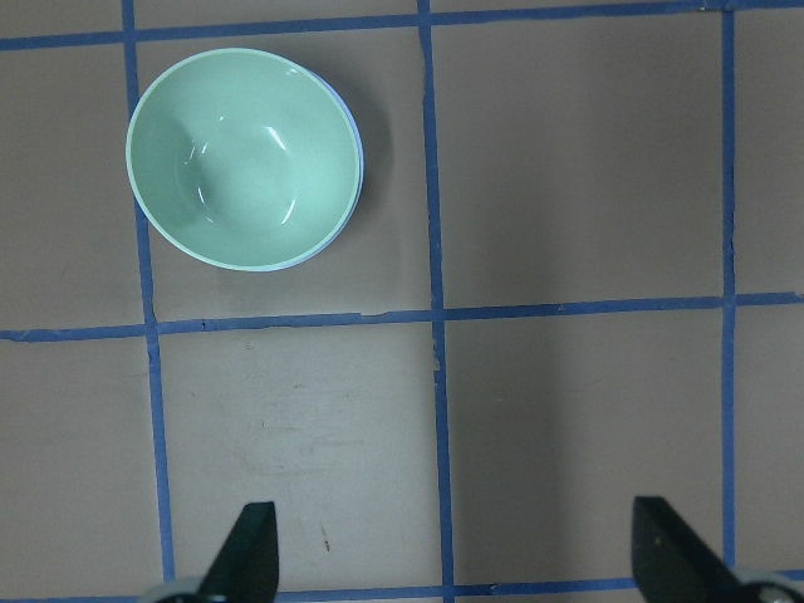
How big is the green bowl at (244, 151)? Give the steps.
Actual span ≈ 16.0 cm
Edges: (137, 106), (350, 213)
Span in the image = sqrt((350 - 137)^2 + (213 - 106)^2) = 238 px
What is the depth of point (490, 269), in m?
0.486
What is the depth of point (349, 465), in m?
0.499
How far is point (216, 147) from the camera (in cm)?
46.1
